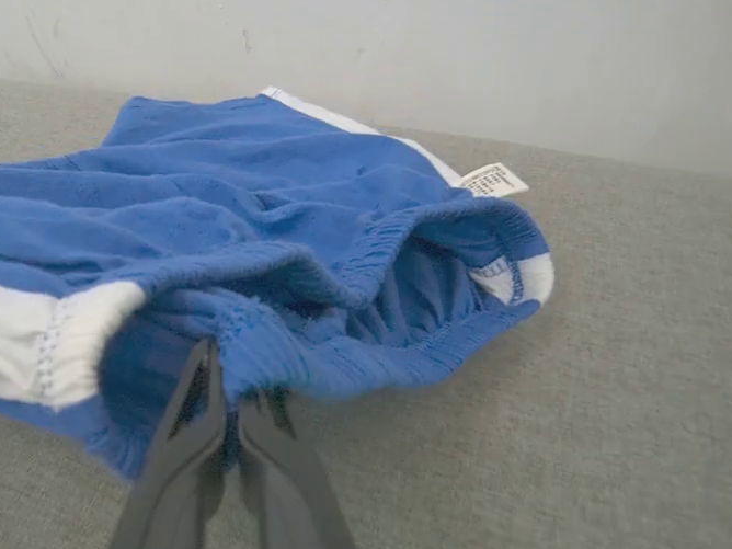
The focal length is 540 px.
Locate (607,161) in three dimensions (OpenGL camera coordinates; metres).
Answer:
(0.135, 0.064, -0.353)

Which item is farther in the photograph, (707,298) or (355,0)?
(355,0)

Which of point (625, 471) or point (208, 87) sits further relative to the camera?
point (208, 87)

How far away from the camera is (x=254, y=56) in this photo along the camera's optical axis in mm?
502

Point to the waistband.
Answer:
(368, 255)

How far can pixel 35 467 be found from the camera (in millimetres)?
169

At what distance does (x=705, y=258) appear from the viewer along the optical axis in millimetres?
278

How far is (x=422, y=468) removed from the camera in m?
0.181

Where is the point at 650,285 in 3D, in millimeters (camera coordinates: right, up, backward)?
(118, -6, -260)

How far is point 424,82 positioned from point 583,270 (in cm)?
27.2

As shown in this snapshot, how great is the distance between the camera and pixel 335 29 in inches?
18.55

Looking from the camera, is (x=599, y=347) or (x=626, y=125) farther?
(x=626, y=125)

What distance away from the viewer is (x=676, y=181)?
338 mm

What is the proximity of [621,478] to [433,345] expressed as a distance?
0.072 metres

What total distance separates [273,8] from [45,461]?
421mm

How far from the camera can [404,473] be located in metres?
0.179

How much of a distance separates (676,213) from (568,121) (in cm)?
18.9

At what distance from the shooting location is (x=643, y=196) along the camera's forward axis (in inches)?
12.61
